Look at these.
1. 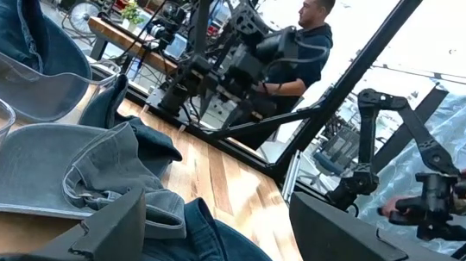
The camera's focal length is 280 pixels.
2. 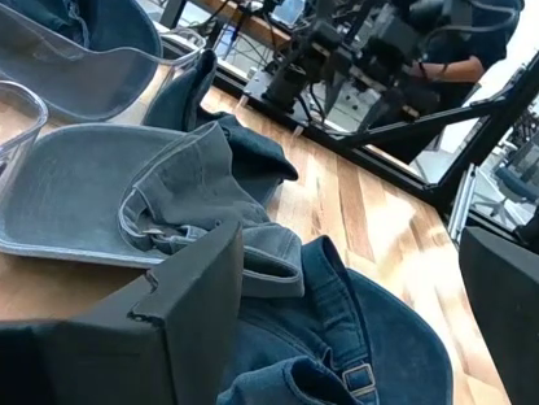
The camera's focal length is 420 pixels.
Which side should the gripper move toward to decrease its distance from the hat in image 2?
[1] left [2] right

1

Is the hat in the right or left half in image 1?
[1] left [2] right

1

